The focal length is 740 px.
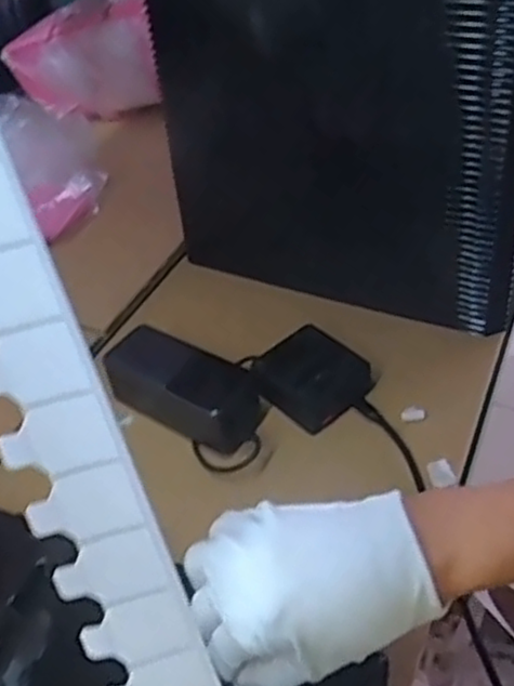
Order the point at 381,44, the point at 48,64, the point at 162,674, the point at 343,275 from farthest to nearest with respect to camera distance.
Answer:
the point at 48,64, the point at 343,275, the point at 381,44, the point at 162,674

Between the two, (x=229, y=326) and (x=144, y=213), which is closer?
(x=229, y=326)

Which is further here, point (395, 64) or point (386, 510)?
point (395, 64)

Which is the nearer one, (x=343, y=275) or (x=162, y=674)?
(x=162, y=674)

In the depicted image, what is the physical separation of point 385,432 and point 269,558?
0.248m

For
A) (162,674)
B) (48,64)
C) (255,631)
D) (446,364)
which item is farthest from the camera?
(48,64)

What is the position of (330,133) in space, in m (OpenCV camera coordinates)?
(0.069, -0.197, 0.675)

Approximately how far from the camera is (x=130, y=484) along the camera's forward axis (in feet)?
0.663

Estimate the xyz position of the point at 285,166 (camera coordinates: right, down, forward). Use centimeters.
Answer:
(2.8, -17.6, 71.7)

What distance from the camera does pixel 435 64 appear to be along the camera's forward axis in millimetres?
567

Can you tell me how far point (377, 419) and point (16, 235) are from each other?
48.1cm

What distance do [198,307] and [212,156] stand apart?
0.504 ft

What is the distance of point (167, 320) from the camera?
742 millimetres

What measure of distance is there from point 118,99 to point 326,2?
1.707 feet

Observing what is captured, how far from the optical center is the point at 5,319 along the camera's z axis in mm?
185

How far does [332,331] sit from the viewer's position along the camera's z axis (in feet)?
2.285

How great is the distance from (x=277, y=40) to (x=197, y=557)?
1.394ft

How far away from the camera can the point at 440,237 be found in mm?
712

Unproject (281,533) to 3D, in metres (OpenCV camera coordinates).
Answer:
(0.013, 0.096, 0.401)

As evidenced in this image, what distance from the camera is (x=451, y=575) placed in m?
0.391

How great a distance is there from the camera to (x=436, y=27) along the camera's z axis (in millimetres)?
534

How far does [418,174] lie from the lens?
67.3 centimetres

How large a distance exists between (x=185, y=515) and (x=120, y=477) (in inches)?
15.79
